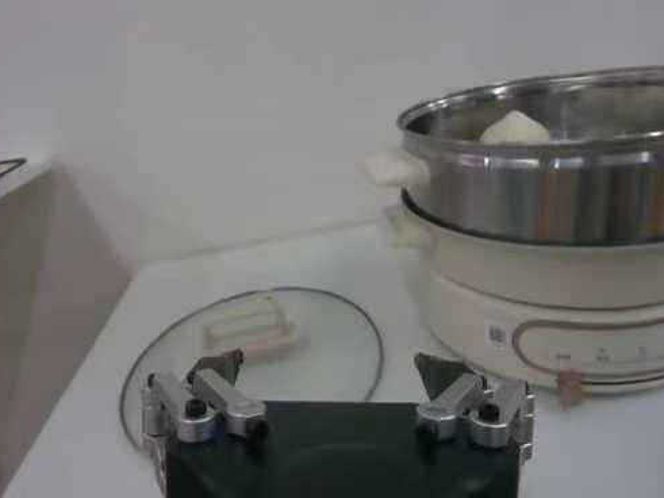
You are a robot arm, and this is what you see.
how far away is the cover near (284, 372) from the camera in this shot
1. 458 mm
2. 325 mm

1

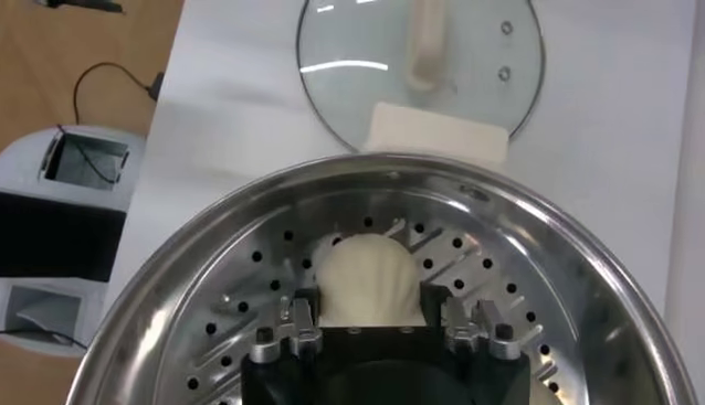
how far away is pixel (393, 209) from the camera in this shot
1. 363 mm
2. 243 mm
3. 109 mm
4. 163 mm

2

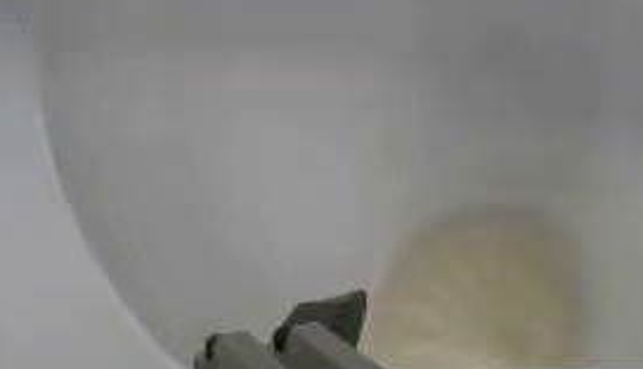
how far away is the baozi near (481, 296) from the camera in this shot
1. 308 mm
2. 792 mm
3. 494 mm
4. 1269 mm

1

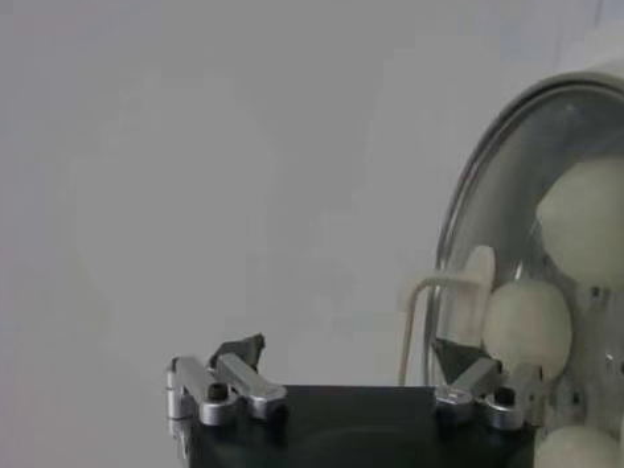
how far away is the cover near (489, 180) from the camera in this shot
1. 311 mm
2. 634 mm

1

